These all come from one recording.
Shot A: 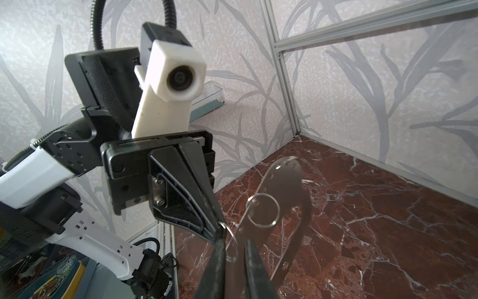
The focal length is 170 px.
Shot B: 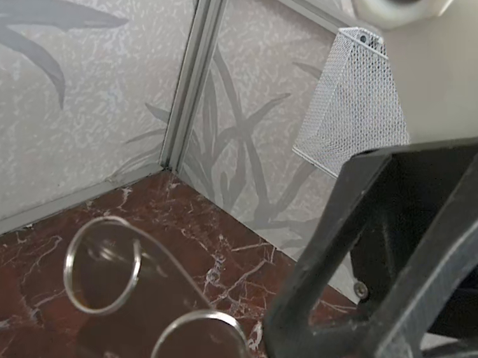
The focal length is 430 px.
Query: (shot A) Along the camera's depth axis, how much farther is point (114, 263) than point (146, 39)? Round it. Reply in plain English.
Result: Point (114, 263) sits 30cm further back.
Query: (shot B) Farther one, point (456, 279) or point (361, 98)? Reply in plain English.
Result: Point (361, 98) is further away.
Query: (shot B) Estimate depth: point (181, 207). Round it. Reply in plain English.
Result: Roughly 78cm.
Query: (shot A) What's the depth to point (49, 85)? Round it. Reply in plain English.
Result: 51cm from the camera.
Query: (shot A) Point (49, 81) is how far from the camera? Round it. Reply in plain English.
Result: Estimated at 51cm.
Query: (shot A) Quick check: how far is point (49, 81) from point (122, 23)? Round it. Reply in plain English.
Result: 27cm
